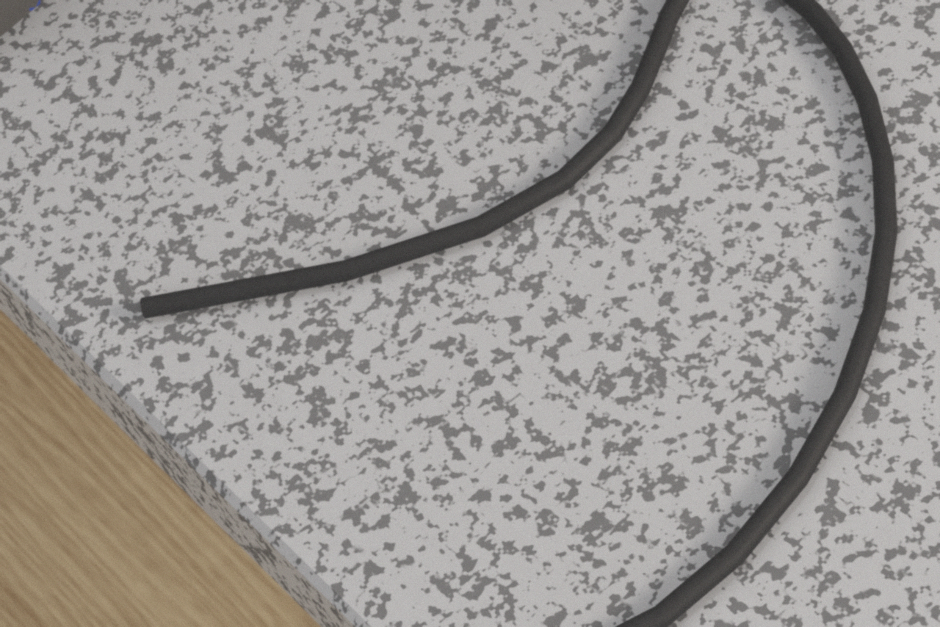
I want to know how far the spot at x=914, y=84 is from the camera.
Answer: ~708 millimeters
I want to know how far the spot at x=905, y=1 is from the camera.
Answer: ~724 millimeters
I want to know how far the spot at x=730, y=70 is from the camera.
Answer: ~722 millimeters
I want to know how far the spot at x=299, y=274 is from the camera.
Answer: ~704 millimeters
